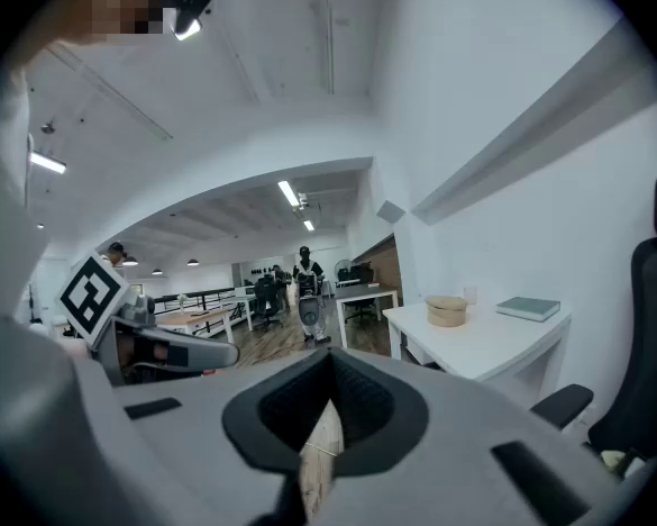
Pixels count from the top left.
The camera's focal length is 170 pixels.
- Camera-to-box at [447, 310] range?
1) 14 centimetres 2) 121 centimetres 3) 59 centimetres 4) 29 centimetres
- 3) 59 centimetres
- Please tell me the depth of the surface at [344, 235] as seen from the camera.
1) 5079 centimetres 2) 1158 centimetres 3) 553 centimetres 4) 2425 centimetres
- 3) 553 centimetres
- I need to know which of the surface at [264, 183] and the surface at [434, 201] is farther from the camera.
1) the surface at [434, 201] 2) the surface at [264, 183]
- 2) the surface at [264, 183]
